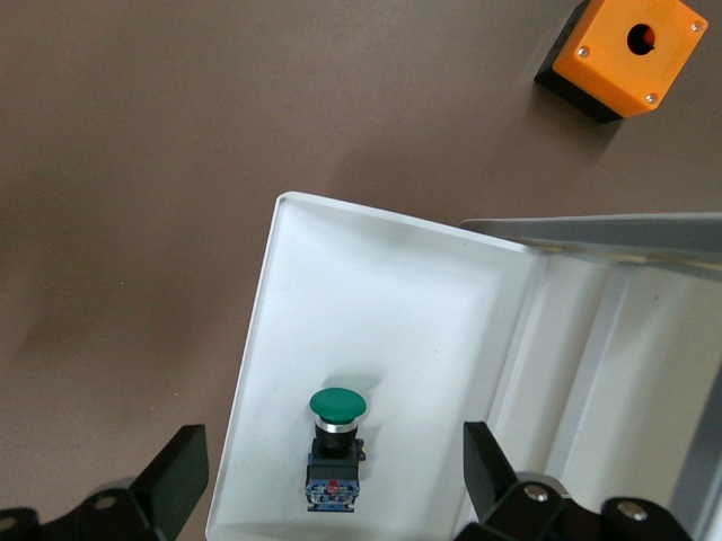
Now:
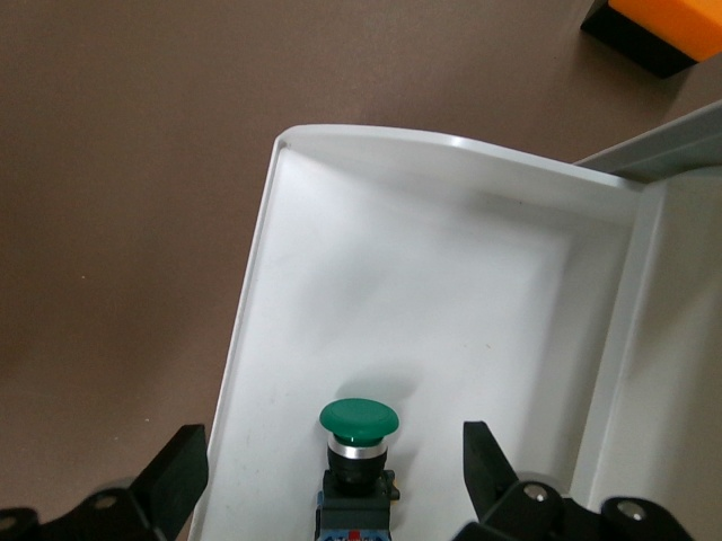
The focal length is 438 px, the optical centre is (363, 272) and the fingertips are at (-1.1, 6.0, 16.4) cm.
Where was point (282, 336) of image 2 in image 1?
[283, 343]
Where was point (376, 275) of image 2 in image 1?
[353, 298]
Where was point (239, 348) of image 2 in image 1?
[251, 352]
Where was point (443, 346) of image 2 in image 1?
[403, 351]
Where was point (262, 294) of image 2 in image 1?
[267, 312]
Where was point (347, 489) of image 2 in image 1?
[329, 453]
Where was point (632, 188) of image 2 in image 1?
[532, 254]
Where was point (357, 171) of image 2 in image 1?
[339, 220]
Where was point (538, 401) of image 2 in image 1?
[472, 391]
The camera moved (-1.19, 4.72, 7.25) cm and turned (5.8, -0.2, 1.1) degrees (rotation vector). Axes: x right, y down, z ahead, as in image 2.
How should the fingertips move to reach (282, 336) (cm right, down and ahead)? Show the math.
Match in image 1: (283, 343)
Lens distortion: small
Corrected for the turn = (283, 343) rotated by (-5.8, 0.2, -1.1) degrees = (285, 391)
Disparity in y = 391 − 336 = 55 px
Pixels from centre = 391 − 272 = 119 px
Depth = (focal length × move down − pixels from centre × move ahead) ÷ disparity = (438 × 4.72 − 119 × 7.25) ÷ 55 = (2067.36 − 862.75) ÷ 55 = 1204.61 ÷ 55 = 21.9 cm
Right of the camera = (x − centre x) × depth ÷ focal length = (282 − 363) × 21.9 ÷ 438 = -4.0 cm
Down from the camera = (y − centre y) × depth ÷ focal length = (336 − 272) × 21.9 ÷ 438 = 3.2 cm
From the fingertips = (right, down, depth) − fingertips = (-4.0, 3.2, 21.9) − (-1.1, 6.0, 16.4) = (-2.9, -2.8, 5.5) cm
If I closed now, would that point be between the fingertips? no
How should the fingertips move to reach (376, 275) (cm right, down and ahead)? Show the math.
Match in image 1: (353, 298)
Lens distortion: small
Corrected for the turn = (353, 298) rotated by (-5.8, 0.2, -1.1) degrees = (355, 343)
Disparity in y = 343 − 275 = 68 px
Pixels from centre = 343 − 272 = 71 px
Depth = (focal length × move down − pixels from centre × move ahead) ÷ disparity = (438 × 4.72 − 71 × 7.25) ÷ 68 = (2067.36 − 514.75) ÷ 68 = 1552.61 ÷ 68 = 22.8 cm
Right of the camera = (x − centre x) × depth ÷ focal length = (376 − 363) × 22.8 ÷ 438 = 0.7 cm
Down from the camera = (y − centre y) × depth ÷ focal length = (275 − 272) × 22.8 ÷ 438 = 0.2 cm
From the fingertips = (right, down, depth) − fingertips = (0.7, 0.2, 22.8) − (-1.1, 6.0, 16.4) = (1.8, -5.8, 6.4) cm
If I closed now, would that point be between the fingertips? no
